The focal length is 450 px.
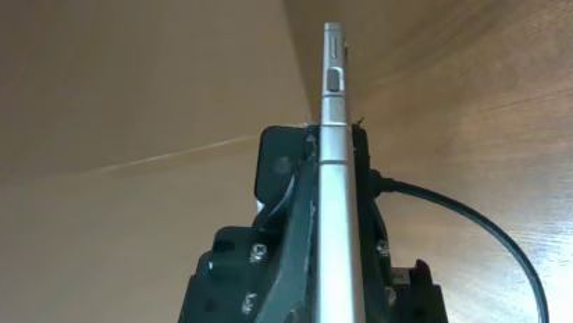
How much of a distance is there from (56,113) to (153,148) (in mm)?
166

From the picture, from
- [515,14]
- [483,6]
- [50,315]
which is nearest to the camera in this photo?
[515,14]

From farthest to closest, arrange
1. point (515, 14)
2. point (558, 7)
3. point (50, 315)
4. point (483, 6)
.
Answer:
1. point (50, 315)
2. point (483, 6)
3. point (515, 14)
4. point (558, 7)

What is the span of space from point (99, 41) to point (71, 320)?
481mm

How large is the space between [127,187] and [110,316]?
224mm

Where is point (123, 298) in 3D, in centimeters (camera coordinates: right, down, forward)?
(-27.9, 23.8, 82.1)

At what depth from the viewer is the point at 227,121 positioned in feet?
2.816

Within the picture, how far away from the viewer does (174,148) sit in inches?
33.19

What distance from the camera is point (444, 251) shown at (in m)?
0.481

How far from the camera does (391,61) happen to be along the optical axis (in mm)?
503

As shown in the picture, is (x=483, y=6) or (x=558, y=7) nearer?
(x=558, y=7)

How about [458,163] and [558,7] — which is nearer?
[558,7]

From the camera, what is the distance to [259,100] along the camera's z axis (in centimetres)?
86.8

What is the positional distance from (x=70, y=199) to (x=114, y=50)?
0.269 m

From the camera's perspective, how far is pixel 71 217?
2.672 feet

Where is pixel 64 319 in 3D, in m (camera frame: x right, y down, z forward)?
(-0.369, 0.266, 0.806)

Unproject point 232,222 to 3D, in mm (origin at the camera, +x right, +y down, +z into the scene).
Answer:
(-95, 111, 851)

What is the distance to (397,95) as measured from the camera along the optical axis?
0.509 meters

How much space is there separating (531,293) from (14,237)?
789mm

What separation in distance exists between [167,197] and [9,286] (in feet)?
0.929

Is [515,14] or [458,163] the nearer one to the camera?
[515,14]

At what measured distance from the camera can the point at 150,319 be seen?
818mm

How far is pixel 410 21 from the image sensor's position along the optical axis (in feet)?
1.453
